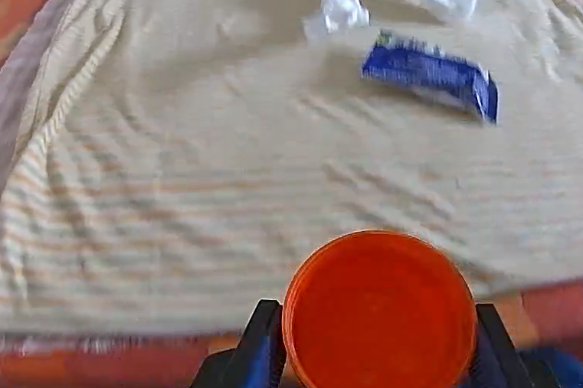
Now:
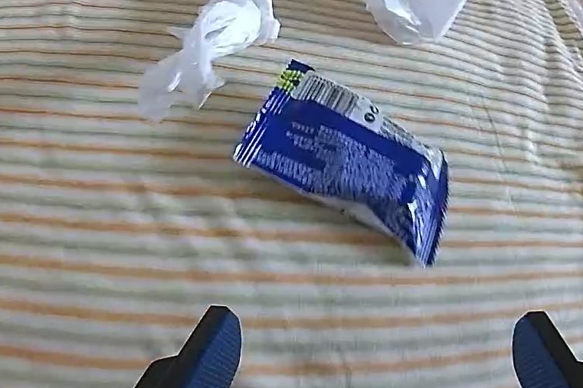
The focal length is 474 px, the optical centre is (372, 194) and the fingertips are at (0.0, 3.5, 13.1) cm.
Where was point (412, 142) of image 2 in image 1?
[466, 61]
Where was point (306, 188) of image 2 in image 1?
[407, 84]
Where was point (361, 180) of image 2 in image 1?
[439, 77]
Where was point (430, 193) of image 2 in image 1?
[484, 84]
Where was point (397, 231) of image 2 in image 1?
[469, 103]
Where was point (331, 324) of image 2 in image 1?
[439, 153]
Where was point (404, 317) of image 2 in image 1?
[485, 150]
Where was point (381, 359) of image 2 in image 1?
[475, 171]
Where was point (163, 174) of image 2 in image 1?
[317, 91]
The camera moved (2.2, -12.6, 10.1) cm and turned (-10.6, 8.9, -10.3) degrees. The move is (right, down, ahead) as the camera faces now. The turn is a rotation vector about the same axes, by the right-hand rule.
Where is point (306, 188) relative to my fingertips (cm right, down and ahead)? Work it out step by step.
Same point in image 1: (407, 84)
Lens distortion: small
With the camera's turn undone = (407, 84) rotated by (10.6, -8.9, 10.3) degrees = (362, -11)
Parallax in y = -11 − 188 = -199 px
Pixels from centre = -11 − 194 = -205 px
Depth = (focal length × move down − pixels from centre × move ahead) / parallax = (474 × (-12.6) − (-205) × 10.1) / (-199) = (-5972.4 − (-2070.5)) / (-199) = -3901.9 / (-199) = 19.6 cm
Right of the camera = (x − centre x) × depth / focal length = (306 − 372) × 19.6 / 474 = -2.7 cm
Down from the camera = (y − centre y) × depth / focal length = (188 − 194) × 19.6 / 474 = -0.2 cm
From the fingertips = (right, down, depth) − fingertips = (-2.7, -0.2, 19.6) − (0.0, 3.5, 13.1) = (-2.7, -3.7, 6.5) cm
Would closing now pinch that exact spot? no
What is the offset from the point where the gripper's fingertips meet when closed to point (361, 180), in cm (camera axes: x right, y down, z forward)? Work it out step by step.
Same point in image 1: (439, 77)
Lens distortion: small
With the camera's turn undone = (439, 77) rotated by (10.6, -8.9, 10.3) degrees = (396, -11)
Parallax in y = -11 − 180 = -191 px
Pixels from centre = -11 − 194 = -205 px
Depth = (focal length × move down − pixels from centre × move ahead) / parallax = (474 × (-12.6) − (-205) × 10.1) / (-191) = (-5972.4 − (-2070.5)) / (-191) = -3901.9 / (-191) = 20.4 cm
Right of the camera = (x − centre x) × depth / focal length = (361 − 372) × 20.4 / 474 = -0.5 cm
Down from the camera = (y − centre y) × depth / focal length = (180 − 194) × 20.4 / 474 = -0.6 cm
From the fingertips = (right, down, depth) − fingertips = (-0.5, -0.6, 20.4) − (0.0, 3.5, 13.1) = (-0.5, -4.1, 7.3) cm
Would closing now pinch that exact spot? no
